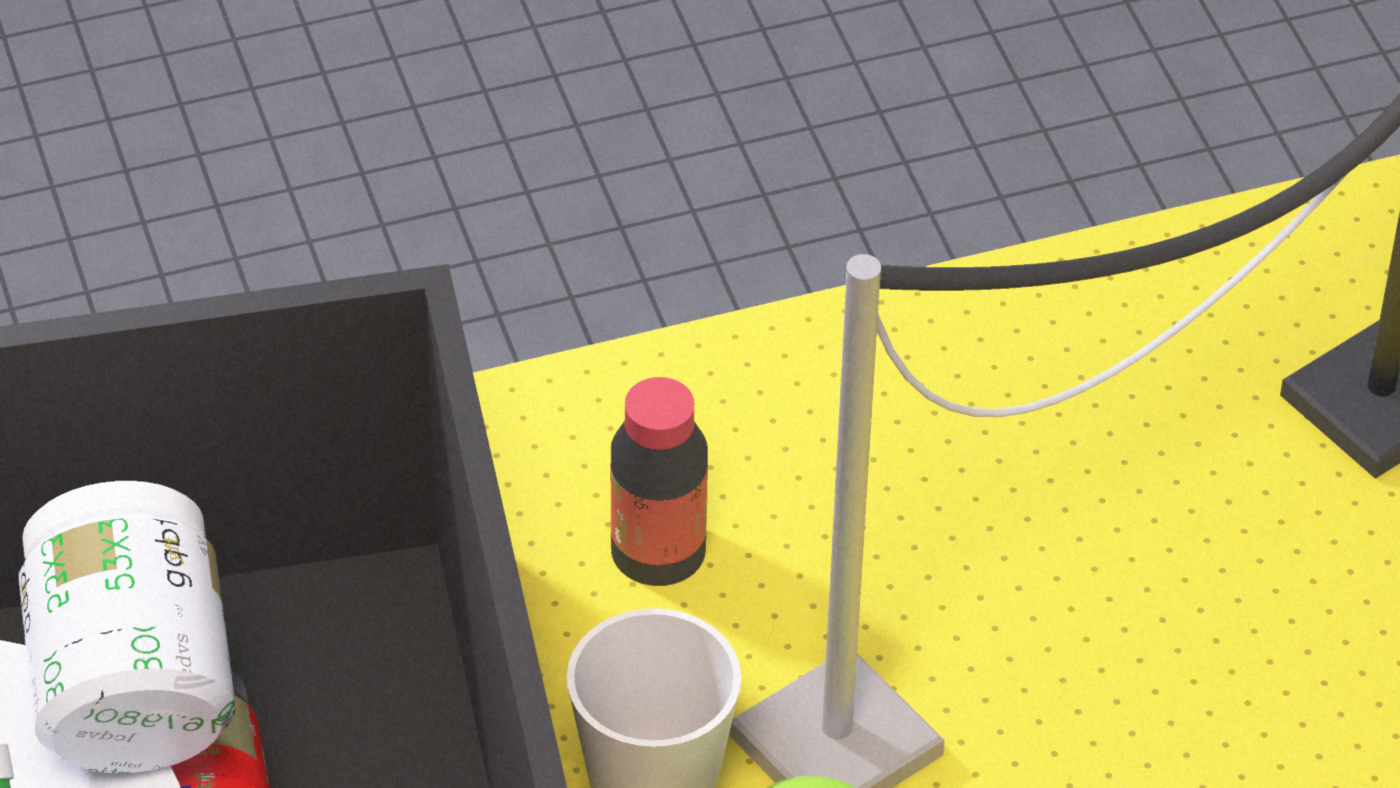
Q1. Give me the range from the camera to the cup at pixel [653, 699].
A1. 1.91 metres.

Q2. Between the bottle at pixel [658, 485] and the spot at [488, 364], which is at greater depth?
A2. The spot at [488, 364].

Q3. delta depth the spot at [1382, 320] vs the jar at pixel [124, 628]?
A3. 0.27 metres.

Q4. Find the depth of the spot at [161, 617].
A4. 1.76 metres.

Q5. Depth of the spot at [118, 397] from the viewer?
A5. 1.90 metres.

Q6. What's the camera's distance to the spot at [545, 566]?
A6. 2.01 metres.

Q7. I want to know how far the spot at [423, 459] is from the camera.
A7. 1.96 metres.

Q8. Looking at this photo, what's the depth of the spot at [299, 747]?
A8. 1.93 metres.

